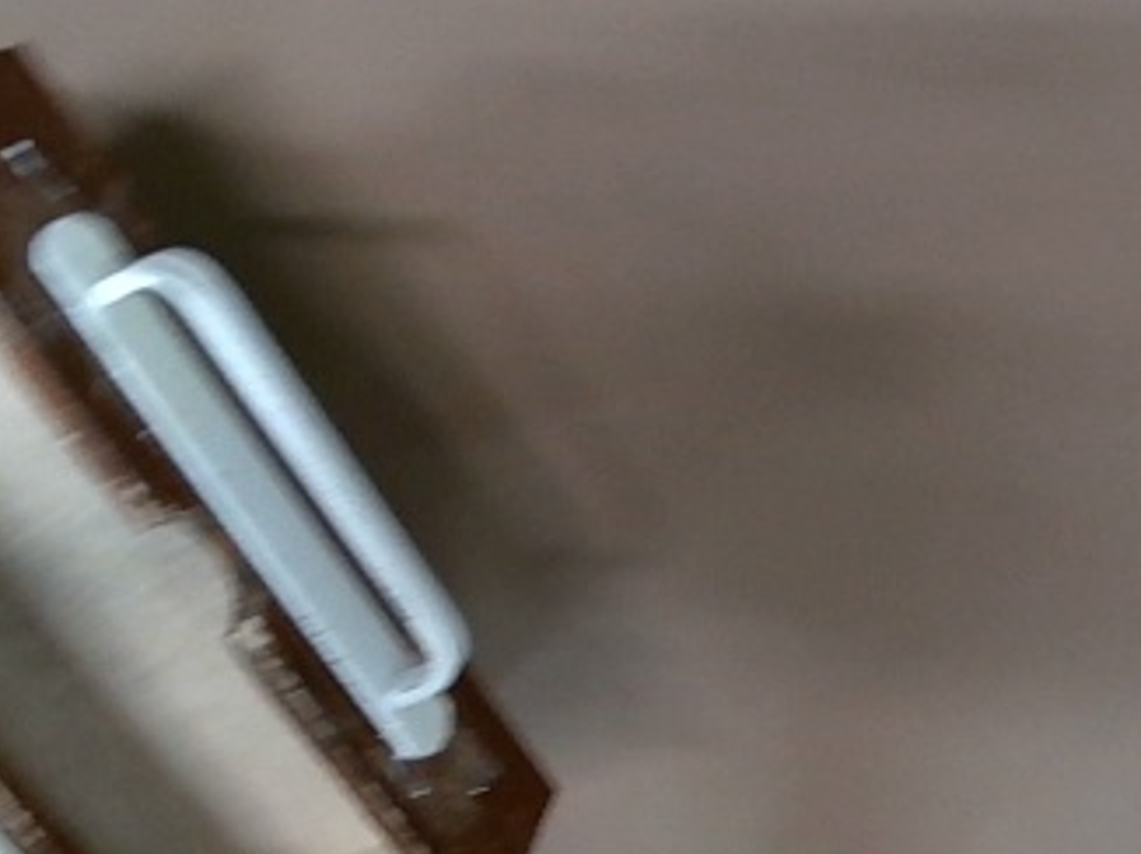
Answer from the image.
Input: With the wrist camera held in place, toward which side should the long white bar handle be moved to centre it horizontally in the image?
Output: Right.
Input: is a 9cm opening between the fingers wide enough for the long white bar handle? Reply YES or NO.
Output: YES.
